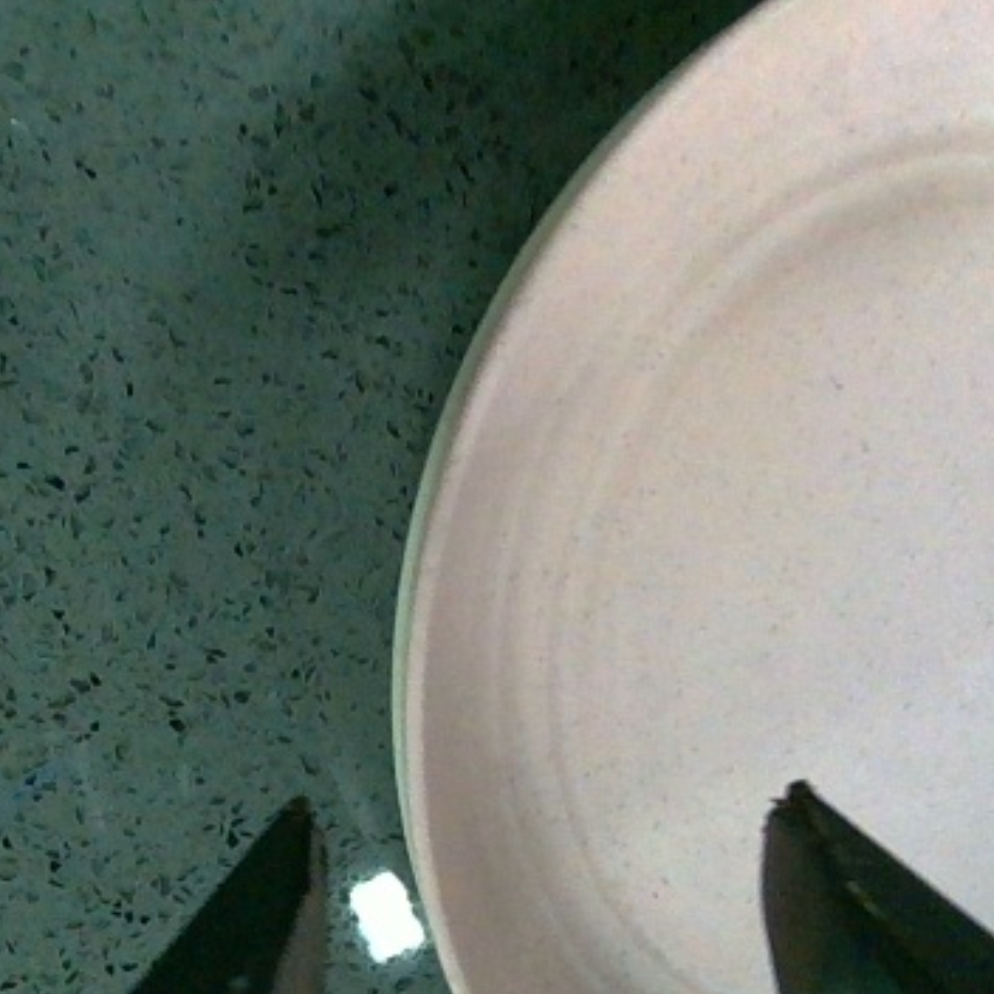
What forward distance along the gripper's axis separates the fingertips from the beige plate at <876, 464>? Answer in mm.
99 millimeters
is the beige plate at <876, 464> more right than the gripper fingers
yes
